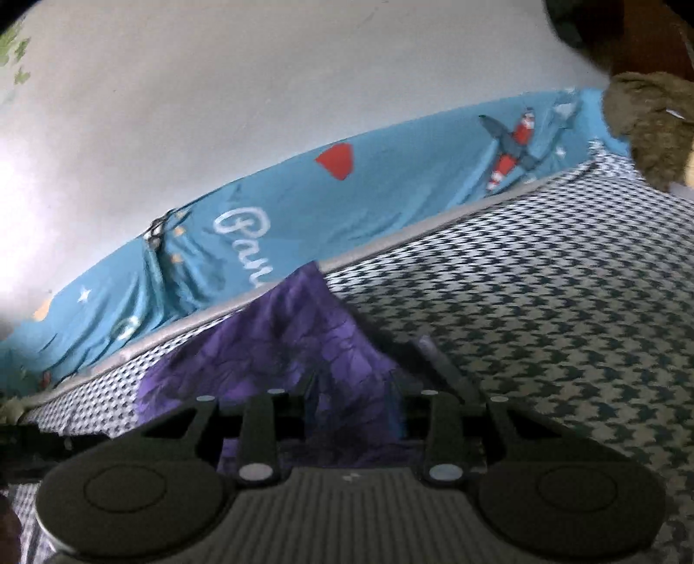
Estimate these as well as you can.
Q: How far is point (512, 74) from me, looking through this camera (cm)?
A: roughly 49.1 centimeters
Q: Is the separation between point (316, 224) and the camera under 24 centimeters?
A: no
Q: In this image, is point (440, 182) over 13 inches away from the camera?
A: yes
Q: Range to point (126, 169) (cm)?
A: roughly 46.6 centimeters
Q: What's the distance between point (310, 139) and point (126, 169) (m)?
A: roughly 0.353 meters
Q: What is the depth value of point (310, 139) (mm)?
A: roughly 512 millimeters
